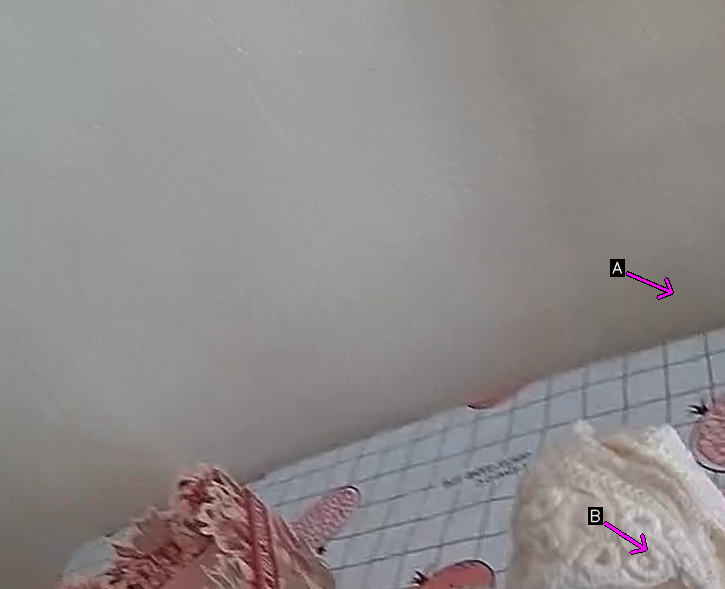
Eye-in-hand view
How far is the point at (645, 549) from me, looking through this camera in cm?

8.4 cm

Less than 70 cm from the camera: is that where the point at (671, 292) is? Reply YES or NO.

YES

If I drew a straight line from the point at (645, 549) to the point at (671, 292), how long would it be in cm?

43.9 cm

